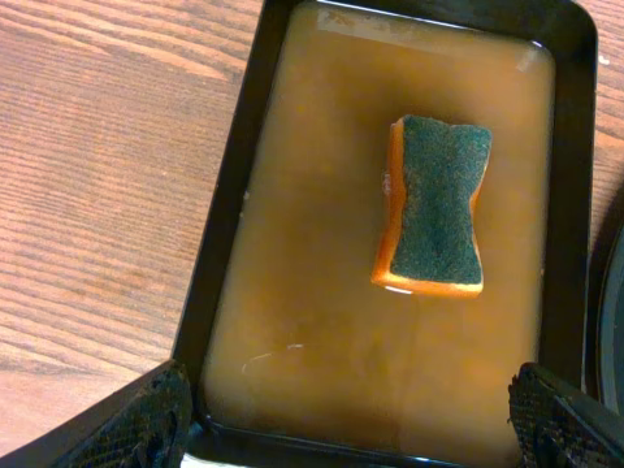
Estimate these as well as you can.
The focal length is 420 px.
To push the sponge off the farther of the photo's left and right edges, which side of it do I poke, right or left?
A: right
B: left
A
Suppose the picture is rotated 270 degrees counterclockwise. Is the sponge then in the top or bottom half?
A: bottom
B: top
A
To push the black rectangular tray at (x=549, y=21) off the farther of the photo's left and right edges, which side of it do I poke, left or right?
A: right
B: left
A
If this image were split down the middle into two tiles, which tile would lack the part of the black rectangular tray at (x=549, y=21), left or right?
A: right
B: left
B
